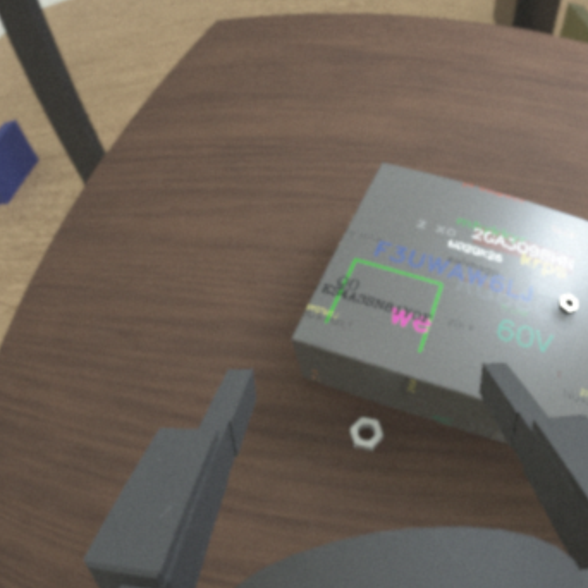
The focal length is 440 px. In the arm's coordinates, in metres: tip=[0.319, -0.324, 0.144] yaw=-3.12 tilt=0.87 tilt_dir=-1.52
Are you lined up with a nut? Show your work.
Nut: at (367, 425)
Spot straight below the gripper: (368, 436)
Gap right in the image ≈ -0.001 m
Gap up in the image ≈ 0.006 m
Image right, in the arm's axes = (cos(yaw), sin(yaw)) = (cos(-3.12), sin(-3.12)) = (-1.000, -0.022)
Image up, in the arm's axes = (-sin(yaw), cos(yaw)) = (0.022, -1.000)
Move = gap right × image right + gap up × image up = -0.001 × (-1.000, -0.022) + 0.006 × (0.022, -1.000) = (0.001, -0.006) m
New position = tip + move = (0.319, -0.324) + (0.001, -0.006) = (0.320, -0.330) m
Length of the move = √(0.001² + (-0.006)²) = 0.006 m
Lined up (within 0.02 m)? 0.006 < 0.02, so yes
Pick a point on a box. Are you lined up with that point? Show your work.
Box: at (497, 298)
Spot straight below the gripper: (368, 436)
Gap right in the image ≈ 0.074 m
Gap up in the image ≈ 0.059 m
Image right, in the arm's axes = (cos(yaw), sin(yaw)) = (cos(-3.12), sin(-3.12)) = (-1.000, -0.022)
Image up, in the arm's axes = (-sin(yaw), cos(yaw)) = (0.022, -1.000)
Move = gap right × image right + gap up × image up = 0.074 × (-1.000, -0.022) + 0.059 × (0.022, -1.000) = (-0.073, -0.061) m
New position = tip + move = (0.319, -0.324) + (-0.073, -0.061) = (0.246, -0.385) m
Length of the move = √((-0.073)² + (-0.061)²) = 0.095 m
Lined up (within 0.02 m)? 0.095 ≥ 0.02, so no
